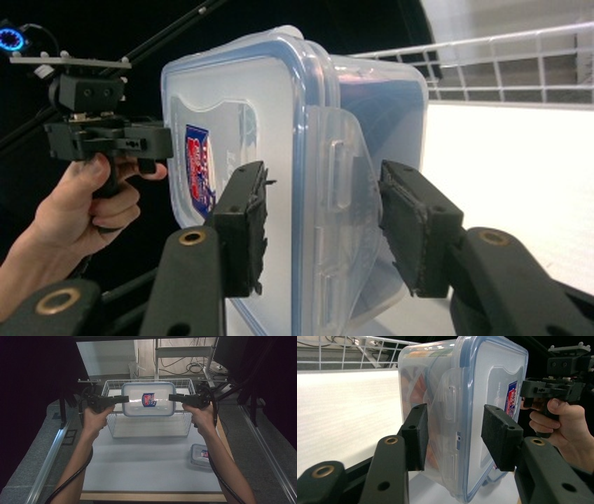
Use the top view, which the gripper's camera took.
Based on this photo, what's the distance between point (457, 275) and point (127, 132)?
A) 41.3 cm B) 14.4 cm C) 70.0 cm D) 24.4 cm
D
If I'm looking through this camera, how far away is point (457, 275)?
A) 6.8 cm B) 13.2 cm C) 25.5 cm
A
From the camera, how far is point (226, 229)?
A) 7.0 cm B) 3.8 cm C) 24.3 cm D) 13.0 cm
A
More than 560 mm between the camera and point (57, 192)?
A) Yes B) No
B
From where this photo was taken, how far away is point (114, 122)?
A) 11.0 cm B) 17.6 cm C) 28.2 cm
C
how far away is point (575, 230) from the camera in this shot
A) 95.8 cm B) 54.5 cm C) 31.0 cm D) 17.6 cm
C
